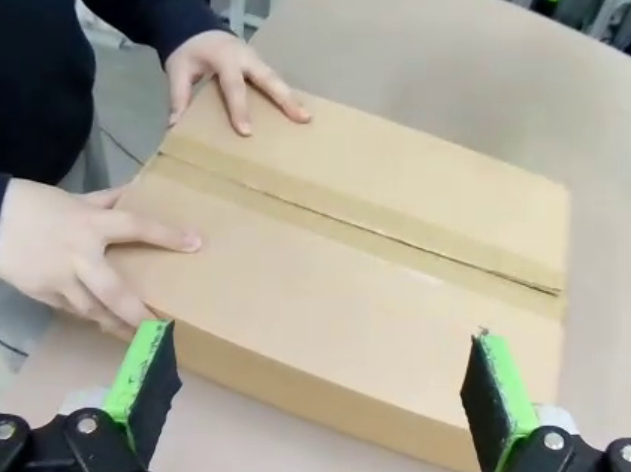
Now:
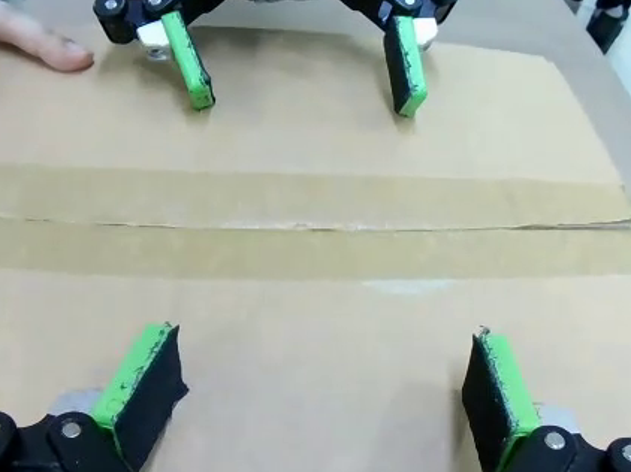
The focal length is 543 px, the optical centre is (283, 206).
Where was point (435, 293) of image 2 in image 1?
[429, 284]
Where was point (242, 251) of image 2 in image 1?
[355, 238]
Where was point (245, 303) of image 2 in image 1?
[348, 260]
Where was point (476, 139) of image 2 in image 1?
[488, 222]
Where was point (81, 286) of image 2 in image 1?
[283, 230]
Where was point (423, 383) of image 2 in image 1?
[407, 316]
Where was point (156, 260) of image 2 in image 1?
[317, 230]
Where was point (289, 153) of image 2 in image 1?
[392, 200]
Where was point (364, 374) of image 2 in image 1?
[385, 303]
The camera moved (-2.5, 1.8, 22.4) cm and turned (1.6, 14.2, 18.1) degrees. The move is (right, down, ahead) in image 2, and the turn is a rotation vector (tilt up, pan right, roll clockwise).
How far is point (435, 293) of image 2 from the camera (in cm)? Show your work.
In image 1: (429, 284)
Lens distortion: small
Without the rotation = (429, 284) rotated by (-1.6, -14.2, -18.1) degrees = (312, 269)
Shift in x = 312 - 435 = -123 px
Pixels from centre = 312 - 283 = 29 px
Depth = (focal length × move right - pixels from centre × move ahead) / shift = (543 × (-2.5) - 29 × 22.4) / (-123) = (-1357.5 - 649.6) / (-123) = -2007.1 / (-123) = 16.3 cm
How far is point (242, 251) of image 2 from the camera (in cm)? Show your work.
In image 1: (355, 238)
Lens distortion: small
Without the rotation = (355, 238) rotated by (-1.6, -14.2, -18.1) degrees = (231, 250)
Shift in x = 231 - 242 = -11 px
Pixels from centre = 231 - 283 = -52 px
Depth = (focal length × move right - pixels from centre × move ahead) / shift = (543 × (-2.5) - (-52) × 22.4) / (-11) = (-1357.5 - (-1164.8)) / (-11) = -192.7 / (-11) = 17.5 cm
